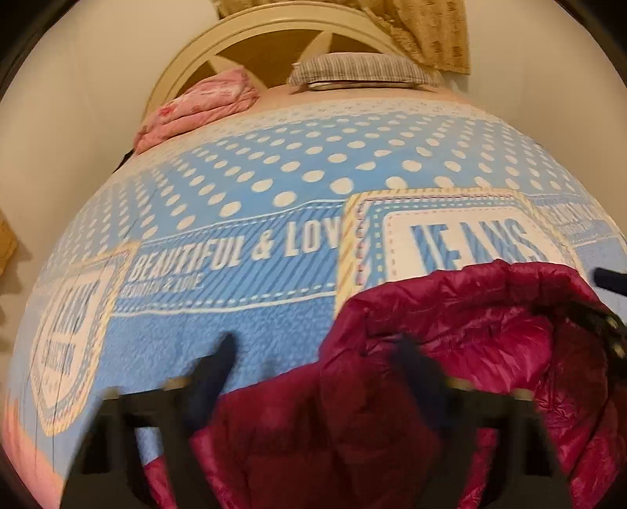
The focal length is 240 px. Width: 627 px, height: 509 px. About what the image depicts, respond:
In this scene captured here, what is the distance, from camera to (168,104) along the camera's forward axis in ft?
2.300

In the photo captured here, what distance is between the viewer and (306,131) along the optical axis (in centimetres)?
45.2

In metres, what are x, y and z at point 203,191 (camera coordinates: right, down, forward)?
(-0.184, -0.128, 0.351)

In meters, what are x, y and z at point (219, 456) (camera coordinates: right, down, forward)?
(-0.055, 0.106, 0.098)

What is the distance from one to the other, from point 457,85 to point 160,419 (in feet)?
5.886

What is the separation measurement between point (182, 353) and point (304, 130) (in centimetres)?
48.0

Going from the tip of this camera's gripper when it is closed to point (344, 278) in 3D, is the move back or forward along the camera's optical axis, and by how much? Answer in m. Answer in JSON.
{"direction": "forward", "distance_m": 0.074}

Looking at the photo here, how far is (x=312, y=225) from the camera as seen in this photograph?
0.254m

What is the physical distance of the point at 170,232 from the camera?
29.3 centimetres

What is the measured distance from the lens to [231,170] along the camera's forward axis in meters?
0.385

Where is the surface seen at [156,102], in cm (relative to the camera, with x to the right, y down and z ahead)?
(-96.0, -100.4, 94.2)

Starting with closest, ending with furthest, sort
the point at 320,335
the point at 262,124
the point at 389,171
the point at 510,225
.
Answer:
the point at 320,335, the point at 510,225, the point at 389,171, the point at 262,124

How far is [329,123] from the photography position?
1.561ft

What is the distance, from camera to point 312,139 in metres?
0.415

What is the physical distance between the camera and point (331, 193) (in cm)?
28.7

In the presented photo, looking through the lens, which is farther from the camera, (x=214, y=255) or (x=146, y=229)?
(x=146, y=229)

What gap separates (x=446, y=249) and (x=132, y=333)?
330 mm

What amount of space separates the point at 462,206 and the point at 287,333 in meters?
0.248

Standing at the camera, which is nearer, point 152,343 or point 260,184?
point 152,343

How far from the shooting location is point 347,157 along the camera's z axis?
0.344m

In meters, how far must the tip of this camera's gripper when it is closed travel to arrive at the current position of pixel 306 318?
0.055

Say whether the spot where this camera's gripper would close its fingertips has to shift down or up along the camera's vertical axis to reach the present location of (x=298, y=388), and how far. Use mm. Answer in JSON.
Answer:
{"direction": "down", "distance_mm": 32}

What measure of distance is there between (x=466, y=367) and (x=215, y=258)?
0.251 m

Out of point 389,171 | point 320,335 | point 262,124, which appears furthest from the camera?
point 262,124

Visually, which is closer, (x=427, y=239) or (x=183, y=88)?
(x=427, y=239)

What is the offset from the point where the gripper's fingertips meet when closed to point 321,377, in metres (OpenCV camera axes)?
(0.003, 0.016, -0.025)

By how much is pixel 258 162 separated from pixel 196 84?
105.5 cm
